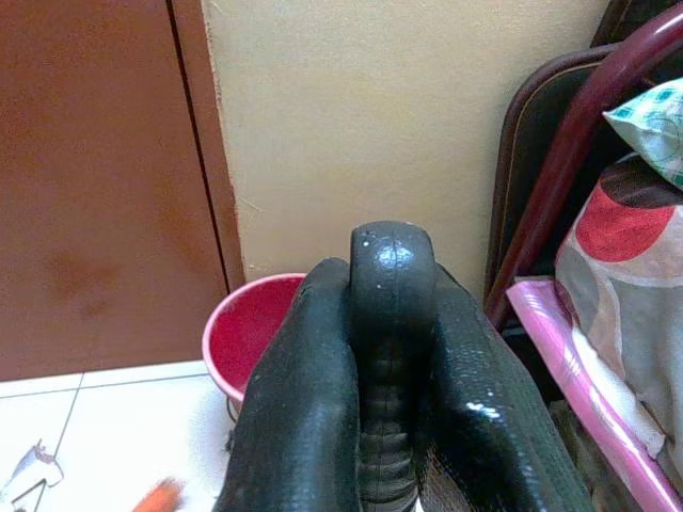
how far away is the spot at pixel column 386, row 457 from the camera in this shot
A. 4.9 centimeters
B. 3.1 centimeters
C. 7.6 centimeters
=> C
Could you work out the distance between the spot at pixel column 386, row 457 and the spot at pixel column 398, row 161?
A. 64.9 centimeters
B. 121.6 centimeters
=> A
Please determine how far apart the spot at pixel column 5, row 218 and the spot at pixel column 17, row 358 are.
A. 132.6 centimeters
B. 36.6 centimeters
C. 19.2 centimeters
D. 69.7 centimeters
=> B
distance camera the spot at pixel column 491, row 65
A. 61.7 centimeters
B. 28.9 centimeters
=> A
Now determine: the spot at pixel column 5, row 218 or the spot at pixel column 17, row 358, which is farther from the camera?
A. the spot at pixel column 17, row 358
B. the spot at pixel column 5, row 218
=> A
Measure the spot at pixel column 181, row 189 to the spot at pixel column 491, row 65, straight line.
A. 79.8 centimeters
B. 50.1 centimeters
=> B
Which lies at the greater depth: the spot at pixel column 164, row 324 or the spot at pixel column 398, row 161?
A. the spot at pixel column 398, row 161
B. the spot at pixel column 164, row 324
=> B
